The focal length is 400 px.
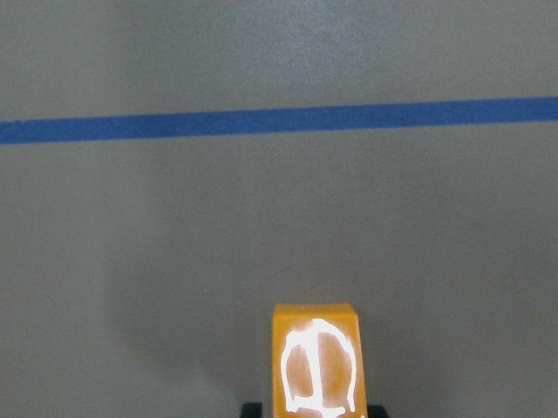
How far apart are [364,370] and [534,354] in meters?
0.068

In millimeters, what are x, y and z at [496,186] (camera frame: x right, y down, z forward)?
(88, -9, 164)

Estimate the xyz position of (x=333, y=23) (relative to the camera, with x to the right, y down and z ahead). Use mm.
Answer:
(22, -77, 168)

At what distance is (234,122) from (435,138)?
83 millimetres

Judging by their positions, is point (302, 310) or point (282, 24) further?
point (282, 24)

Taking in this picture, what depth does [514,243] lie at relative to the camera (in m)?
0.163

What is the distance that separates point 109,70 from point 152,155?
0.041m

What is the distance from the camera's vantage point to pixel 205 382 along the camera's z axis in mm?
166

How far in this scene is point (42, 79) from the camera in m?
0.173

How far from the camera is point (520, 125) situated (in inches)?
6.45

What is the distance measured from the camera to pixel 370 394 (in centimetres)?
16.3

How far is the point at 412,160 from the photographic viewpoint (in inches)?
6.51

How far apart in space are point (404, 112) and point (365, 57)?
0.028 m

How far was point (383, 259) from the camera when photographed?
0.165 meters

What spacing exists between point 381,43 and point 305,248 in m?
0.091

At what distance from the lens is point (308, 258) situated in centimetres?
16.6

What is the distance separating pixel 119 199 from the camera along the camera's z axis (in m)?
0.170

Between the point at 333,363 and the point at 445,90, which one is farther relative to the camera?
the point at 445,90

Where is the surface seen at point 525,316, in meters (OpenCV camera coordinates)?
(0.099, 0.044, 0.162)

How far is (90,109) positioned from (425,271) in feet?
0.511
